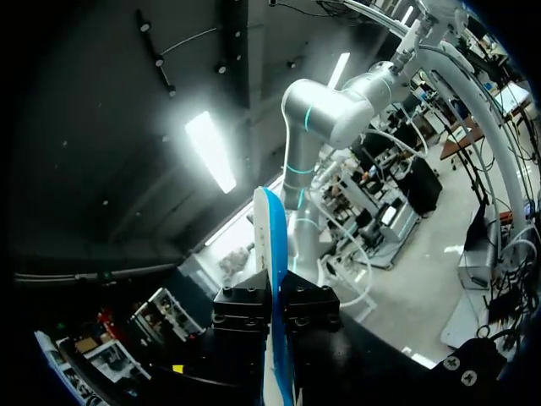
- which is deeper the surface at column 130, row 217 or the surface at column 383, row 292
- The surface at column 130, row 217.
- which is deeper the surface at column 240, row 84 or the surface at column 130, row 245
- The surface at column 130, row 245.
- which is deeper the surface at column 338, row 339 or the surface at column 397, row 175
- The surface at column 397, row 175.
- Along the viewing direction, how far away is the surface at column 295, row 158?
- 1.5 feet.
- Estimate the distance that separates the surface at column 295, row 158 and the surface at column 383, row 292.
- 5.0 feet.
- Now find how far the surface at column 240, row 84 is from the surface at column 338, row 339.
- 10.6 feet.
